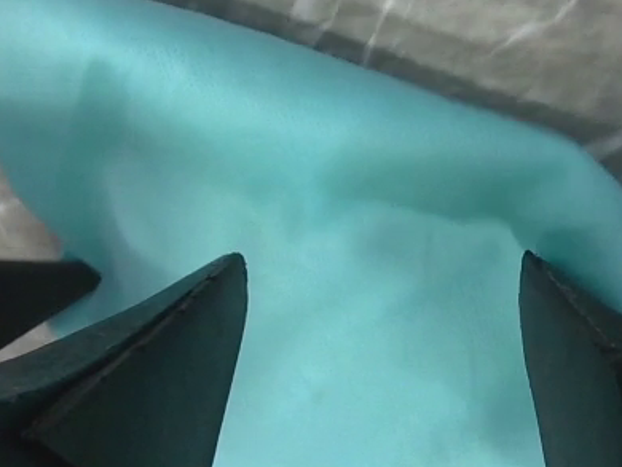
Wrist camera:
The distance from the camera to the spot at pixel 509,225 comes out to 14.8 cm.
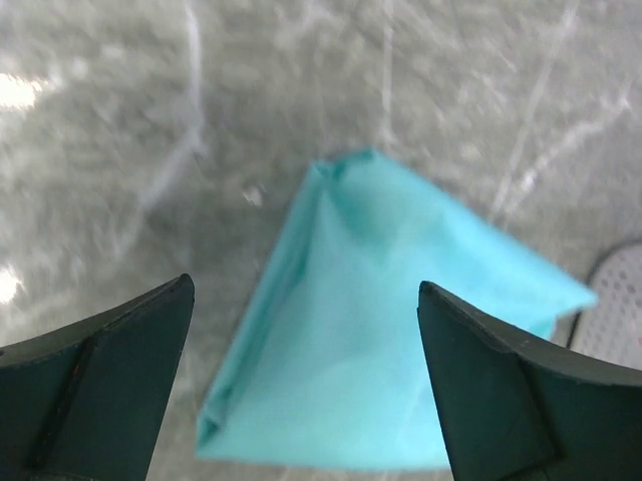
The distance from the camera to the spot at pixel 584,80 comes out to 31.7 cm.
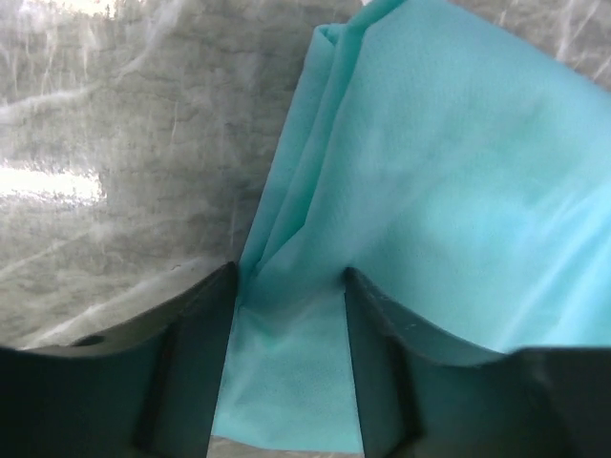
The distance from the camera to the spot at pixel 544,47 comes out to 15.1 cm.
